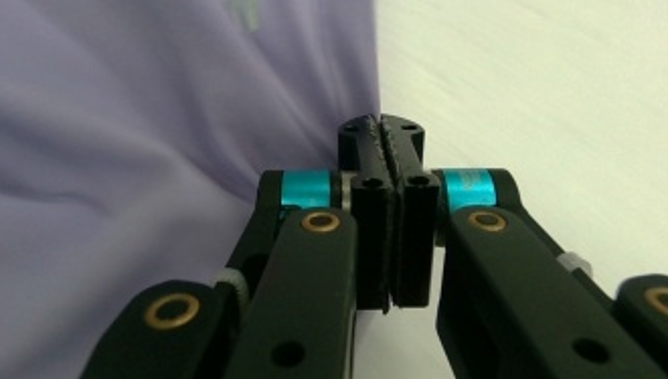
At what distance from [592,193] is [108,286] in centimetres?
13.7

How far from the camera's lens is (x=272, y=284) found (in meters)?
0.06

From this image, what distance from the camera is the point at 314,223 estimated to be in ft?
0.26

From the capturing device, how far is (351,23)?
136 millimetres

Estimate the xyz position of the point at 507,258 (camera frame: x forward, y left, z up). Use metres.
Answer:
(0.065, -0.026, -0.010)

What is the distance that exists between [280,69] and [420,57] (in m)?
0.05

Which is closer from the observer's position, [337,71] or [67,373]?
[67,373]

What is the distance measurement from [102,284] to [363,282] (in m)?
0.06

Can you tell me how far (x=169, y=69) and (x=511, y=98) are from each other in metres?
0.11

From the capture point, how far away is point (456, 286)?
7.6cm

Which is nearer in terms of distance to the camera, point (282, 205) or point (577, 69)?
point (282, 205)

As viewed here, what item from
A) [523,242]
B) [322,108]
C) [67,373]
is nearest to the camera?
[523,242]

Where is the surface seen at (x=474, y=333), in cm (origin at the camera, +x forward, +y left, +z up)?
(7.1, -2.3, -2.3)

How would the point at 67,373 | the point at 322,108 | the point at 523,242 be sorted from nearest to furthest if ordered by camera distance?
the point at 523,242, the point at 67,373, the point at 322,108

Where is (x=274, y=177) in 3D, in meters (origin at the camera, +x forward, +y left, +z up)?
(0.092, 0.012, 0.003)

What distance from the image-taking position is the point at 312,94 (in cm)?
12.6

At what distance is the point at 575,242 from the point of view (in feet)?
0.42

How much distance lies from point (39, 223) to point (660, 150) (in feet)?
0.60

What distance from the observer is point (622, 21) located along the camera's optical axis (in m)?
0.16

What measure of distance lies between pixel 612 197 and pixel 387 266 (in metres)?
0.09

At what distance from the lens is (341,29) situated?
0.13 metres

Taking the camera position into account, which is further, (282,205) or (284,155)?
(284,155)

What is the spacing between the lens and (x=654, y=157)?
14.3 cm
